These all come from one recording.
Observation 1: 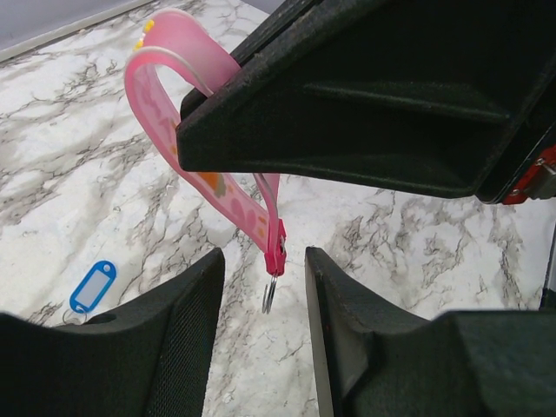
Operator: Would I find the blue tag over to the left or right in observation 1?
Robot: Left
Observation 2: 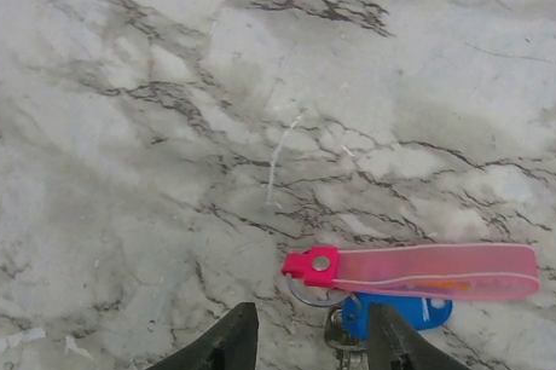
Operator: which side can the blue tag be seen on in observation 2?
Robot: Right
